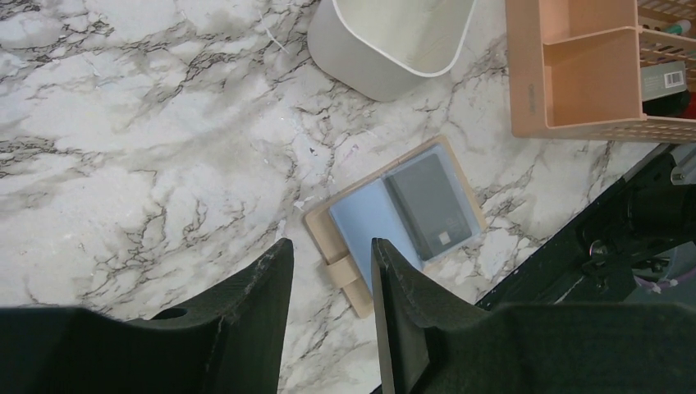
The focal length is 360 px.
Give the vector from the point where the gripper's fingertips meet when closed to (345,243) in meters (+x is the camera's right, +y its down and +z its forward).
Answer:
(0.002, 0.017, 0.150)

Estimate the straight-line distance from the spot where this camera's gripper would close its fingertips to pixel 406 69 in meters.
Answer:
0.148

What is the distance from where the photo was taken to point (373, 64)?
25.0 centimetres

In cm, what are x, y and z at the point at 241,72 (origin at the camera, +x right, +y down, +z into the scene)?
(-8.6, -10.1, 27.8)

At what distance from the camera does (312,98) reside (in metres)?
0.299

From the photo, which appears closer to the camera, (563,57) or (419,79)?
(419,79)

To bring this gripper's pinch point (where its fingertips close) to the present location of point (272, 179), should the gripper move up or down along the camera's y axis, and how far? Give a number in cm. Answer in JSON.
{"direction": "up", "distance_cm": 3.6}

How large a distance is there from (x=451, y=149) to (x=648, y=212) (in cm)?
25.9

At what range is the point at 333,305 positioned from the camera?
0.302m

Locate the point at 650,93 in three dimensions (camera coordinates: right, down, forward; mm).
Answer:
(318, -115, 374)

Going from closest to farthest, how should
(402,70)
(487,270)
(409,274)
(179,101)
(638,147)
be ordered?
(409,274) < (402,70) < (179,101) < (487,270) < (638,147)

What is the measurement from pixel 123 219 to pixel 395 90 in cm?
22.0

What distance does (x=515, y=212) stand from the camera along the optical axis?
377mm

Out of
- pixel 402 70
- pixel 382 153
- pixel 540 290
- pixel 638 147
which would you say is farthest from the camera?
pixel 638 147

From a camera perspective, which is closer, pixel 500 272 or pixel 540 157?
pixel 500 272

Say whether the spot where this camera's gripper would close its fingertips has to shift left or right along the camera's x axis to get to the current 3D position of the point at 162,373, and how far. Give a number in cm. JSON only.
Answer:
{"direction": "left", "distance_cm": 1.9}

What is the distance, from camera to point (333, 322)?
0.301 meters

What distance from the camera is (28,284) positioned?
0.227 m

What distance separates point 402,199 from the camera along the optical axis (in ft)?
1.033

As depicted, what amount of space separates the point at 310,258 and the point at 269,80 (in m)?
0.149

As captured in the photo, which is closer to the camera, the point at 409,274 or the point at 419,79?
the point at 409,274

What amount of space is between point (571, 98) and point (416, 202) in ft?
0.693

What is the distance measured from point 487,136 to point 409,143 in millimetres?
94

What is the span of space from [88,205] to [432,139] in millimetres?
281

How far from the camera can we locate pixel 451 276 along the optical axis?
34.6 centimetres

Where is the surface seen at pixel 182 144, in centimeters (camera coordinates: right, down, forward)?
(-12.5, -4.2, 26.2)

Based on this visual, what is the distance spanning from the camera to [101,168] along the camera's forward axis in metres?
0.243
